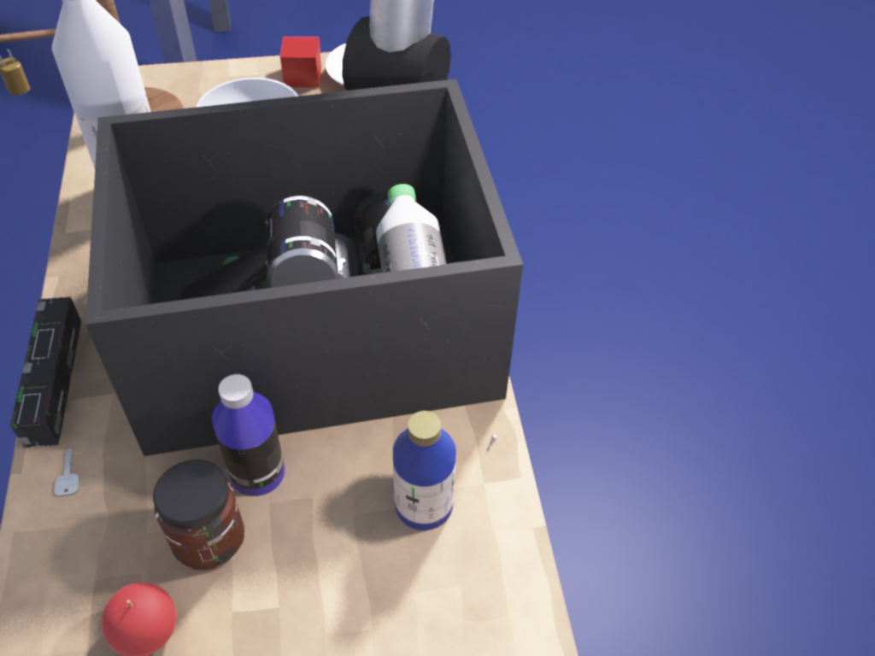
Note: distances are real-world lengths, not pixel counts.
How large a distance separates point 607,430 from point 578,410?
84 mm

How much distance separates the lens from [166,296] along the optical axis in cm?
111.2

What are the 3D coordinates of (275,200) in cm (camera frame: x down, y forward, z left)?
(-15.6, 110.9, 19.8)

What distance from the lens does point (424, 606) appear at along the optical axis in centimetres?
86.7

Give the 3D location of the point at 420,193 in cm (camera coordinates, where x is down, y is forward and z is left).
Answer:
(-17.1, 114.8, 2.1)

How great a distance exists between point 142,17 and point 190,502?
2.800 metres

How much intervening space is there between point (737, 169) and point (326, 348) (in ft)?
7.019

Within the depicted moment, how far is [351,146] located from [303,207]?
0.138m

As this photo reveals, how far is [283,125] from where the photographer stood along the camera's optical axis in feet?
3.370

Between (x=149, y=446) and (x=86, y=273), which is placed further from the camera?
(x=86, y=273)

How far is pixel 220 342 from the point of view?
2.805ft

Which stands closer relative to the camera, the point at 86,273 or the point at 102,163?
the point at 102,163

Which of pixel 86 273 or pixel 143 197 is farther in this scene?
pixel 86 273

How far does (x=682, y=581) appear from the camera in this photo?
1874 millimetres

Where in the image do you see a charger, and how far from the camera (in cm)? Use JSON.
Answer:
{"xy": [13, 76], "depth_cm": 115.3}

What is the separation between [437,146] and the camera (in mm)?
1095

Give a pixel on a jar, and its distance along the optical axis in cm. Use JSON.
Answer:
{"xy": [198, 514], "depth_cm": 81.8}

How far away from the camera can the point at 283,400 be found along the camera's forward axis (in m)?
0.943

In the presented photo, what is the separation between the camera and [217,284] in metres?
1.056
